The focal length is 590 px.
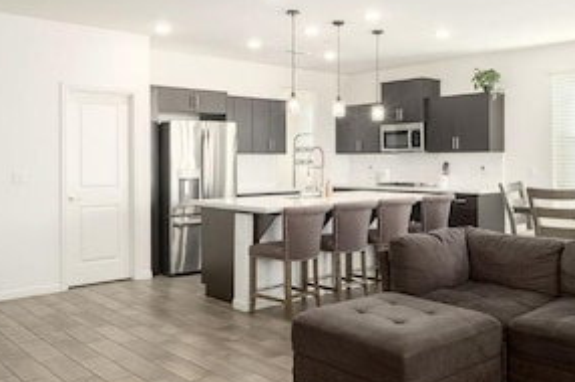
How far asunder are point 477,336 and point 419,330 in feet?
1.22

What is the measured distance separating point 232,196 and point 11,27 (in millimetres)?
2869

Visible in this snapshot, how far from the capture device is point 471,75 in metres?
7.73

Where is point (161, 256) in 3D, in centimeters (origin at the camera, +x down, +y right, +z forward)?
(73, -139, 678)

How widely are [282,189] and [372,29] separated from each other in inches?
126

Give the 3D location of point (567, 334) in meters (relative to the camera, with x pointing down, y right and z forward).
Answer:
(0.73, 1.42, 2.94)

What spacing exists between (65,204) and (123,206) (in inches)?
24.9

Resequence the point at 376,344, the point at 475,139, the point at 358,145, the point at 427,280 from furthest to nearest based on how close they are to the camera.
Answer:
the point at 358,145 → the point at 475,139 → the point at 427,280 → the point at 376,344

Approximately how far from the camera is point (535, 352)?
10.1 ft

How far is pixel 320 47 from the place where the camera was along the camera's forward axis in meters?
7.08

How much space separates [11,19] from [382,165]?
17.7ft

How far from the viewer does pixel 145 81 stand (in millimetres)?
6532

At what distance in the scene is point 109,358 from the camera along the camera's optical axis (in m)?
3.98

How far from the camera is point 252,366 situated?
3.78 metres

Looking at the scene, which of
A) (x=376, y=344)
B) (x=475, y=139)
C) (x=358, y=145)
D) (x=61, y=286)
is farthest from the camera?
(x=358, y=145)

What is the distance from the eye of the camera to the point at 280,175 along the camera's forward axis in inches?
339

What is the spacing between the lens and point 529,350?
3.10m

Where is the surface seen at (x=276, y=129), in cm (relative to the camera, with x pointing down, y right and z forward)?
(-85, -13, 822)

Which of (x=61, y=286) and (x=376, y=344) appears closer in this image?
(x=376, y=344)

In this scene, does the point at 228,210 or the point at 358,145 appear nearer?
the point at 228,210

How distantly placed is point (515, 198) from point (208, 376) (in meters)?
4.05

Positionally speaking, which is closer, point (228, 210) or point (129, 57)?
point (228, 210)

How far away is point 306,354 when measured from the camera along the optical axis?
3242mm
